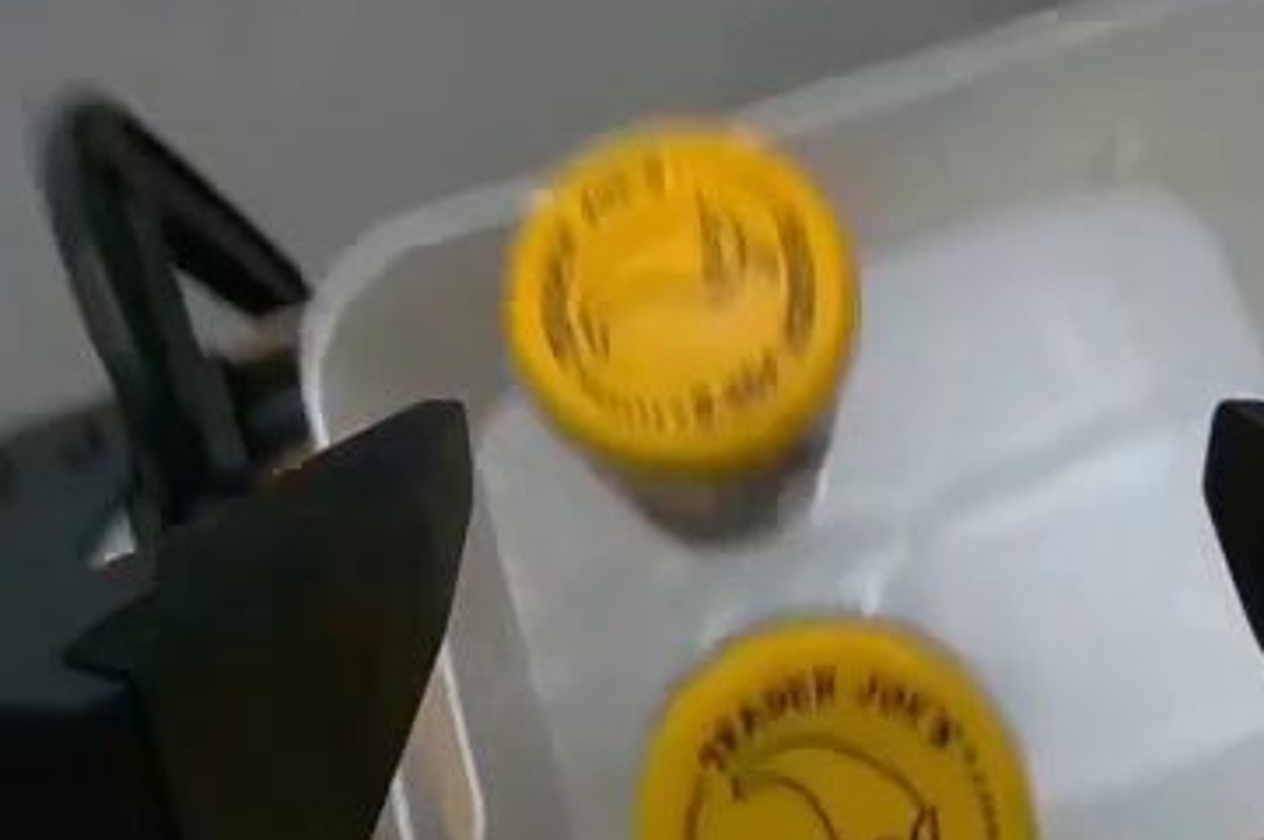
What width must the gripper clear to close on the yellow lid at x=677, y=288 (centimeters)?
Around 4.8 centimeters, I'd say.

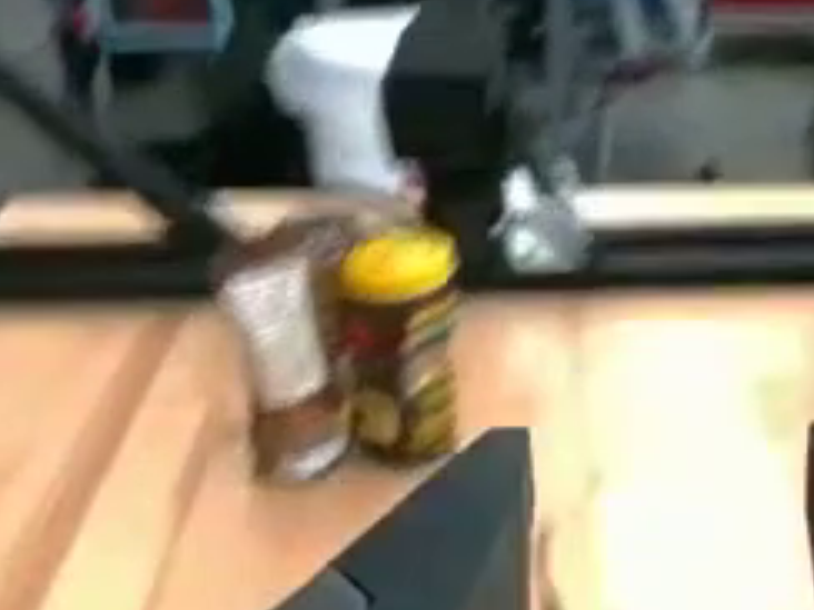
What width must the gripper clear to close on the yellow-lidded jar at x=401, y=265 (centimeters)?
Around 4.7 centimeters, I'd say.

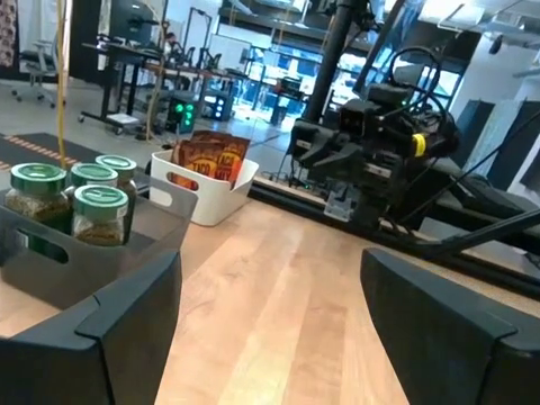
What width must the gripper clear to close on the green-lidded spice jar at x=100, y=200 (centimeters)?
Around 4.0 centimeters, I'd say.

